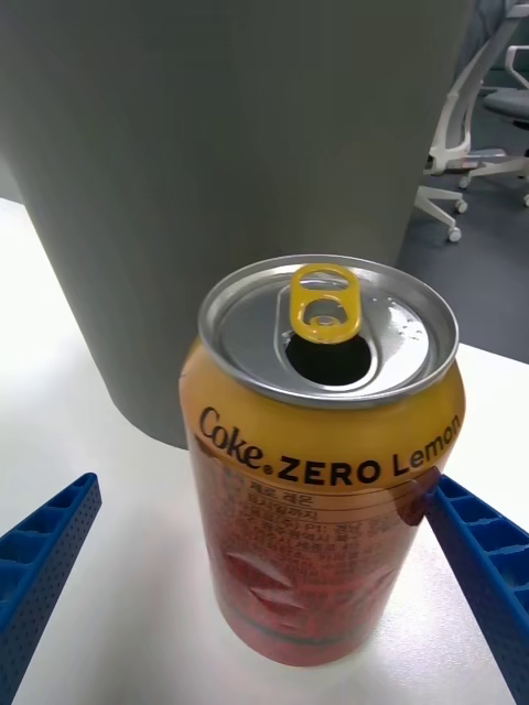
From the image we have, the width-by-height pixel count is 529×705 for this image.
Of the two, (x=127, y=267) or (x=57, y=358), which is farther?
(x=57, y=358)

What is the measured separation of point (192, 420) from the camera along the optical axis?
0.310 feet

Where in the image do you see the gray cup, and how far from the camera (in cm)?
(231, 166), 13.0 cm

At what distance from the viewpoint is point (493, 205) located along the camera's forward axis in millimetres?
2304

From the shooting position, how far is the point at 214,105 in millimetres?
118

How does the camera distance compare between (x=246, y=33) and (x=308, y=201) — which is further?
(x=308, y=201)

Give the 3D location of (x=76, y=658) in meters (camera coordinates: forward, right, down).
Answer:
(0.150, -0.065, 0.107)

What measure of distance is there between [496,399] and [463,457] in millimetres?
51

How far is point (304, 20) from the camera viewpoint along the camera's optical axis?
0.108 m

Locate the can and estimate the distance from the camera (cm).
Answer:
(321,463), 8.0 cm

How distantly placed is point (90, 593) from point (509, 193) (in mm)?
2924

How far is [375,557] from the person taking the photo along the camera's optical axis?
0.330ft

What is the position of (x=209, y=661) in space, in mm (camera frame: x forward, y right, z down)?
(149, -17, 107)

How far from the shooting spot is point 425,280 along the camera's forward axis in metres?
1.680

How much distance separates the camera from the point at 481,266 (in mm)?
1769

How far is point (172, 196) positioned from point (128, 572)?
14.5 centimetres

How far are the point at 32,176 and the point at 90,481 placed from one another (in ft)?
0.355

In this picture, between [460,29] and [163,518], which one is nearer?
[460,29]

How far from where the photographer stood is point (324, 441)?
0.080 metres
